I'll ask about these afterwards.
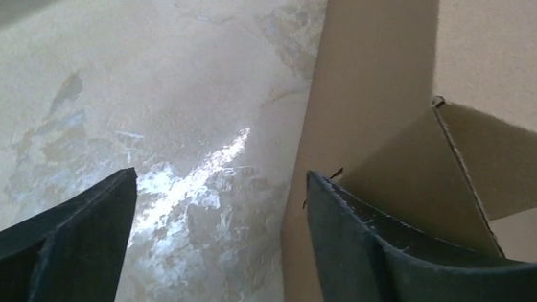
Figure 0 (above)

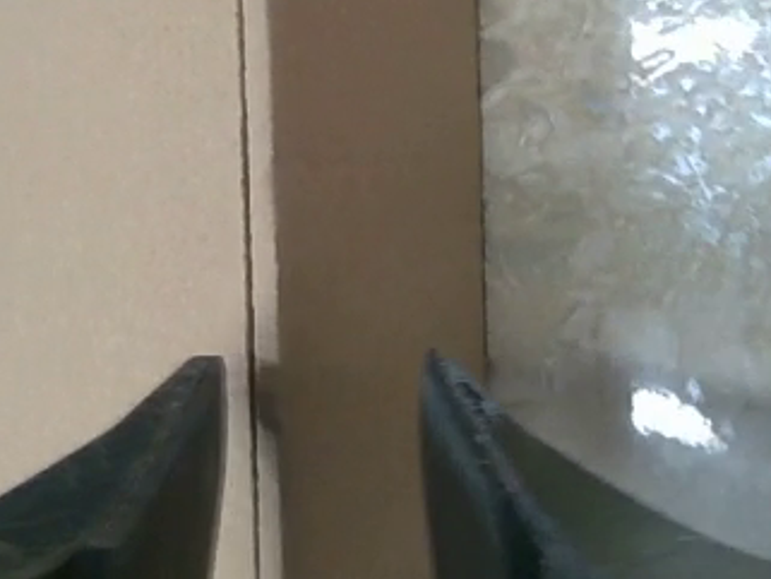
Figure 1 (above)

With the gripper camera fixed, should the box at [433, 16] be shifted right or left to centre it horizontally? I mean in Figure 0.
Left
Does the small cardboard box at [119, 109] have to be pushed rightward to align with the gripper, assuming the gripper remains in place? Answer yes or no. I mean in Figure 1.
Yes
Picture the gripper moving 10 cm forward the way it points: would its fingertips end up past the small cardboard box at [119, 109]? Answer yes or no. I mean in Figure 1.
Yes
